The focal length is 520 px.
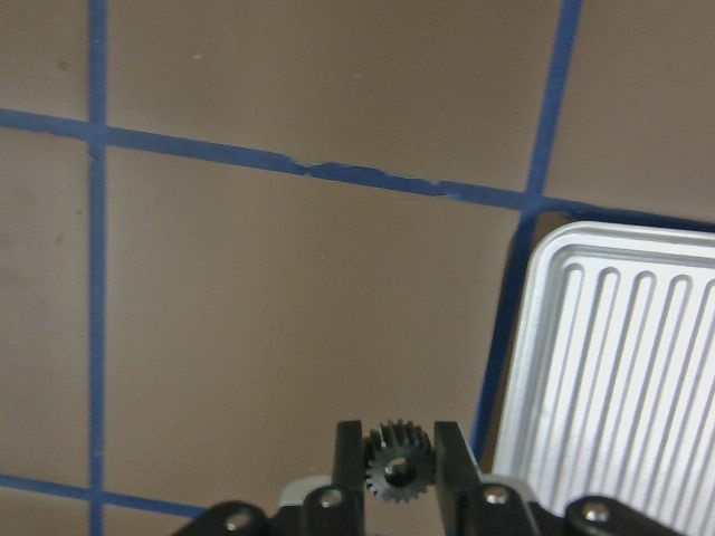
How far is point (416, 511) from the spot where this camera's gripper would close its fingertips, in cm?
20.8

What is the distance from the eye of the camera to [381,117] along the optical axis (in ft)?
0.90

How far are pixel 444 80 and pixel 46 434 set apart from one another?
0.33 m

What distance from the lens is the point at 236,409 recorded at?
1.071 ft

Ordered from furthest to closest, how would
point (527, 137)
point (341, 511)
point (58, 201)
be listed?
point (58, 201) > point (527, 137) > point (341, 511)

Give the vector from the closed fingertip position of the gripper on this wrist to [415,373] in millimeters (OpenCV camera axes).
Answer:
(22, 6, 153)

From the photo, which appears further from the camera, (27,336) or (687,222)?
(27,336)

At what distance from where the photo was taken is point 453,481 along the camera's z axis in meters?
0.12

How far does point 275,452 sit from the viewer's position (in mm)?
333

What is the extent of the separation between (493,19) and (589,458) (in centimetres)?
26.1

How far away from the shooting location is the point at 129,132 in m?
0.28

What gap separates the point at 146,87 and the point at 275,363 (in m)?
0.17

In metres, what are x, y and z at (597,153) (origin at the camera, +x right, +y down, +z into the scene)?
(0.126, -0.061, 0.275)

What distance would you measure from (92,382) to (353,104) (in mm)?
234

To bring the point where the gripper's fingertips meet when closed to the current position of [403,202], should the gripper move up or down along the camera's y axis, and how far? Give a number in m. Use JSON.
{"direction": "up", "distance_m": 0.094}

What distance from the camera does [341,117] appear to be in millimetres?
277

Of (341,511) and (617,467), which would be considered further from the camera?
(617,467)

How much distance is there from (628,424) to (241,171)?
273mm

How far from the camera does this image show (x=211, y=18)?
0.874 feet

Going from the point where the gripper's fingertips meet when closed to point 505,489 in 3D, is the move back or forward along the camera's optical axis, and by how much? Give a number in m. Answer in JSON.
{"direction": "back", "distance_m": 0.046}

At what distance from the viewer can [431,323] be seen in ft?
1.00

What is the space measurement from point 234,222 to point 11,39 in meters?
0.15

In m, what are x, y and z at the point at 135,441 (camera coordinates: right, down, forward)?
(-0.145, 0.113, 0.336)

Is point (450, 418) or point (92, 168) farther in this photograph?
point (450, 418)

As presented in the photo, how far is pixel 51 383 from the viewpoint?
32.8cm

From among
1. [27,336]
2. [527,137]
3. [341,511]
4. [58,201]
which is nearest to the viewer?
[341,511]

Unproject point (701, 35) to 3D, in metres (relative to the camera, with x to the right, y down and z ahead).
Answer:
(0.171, -0.117, 0.258)
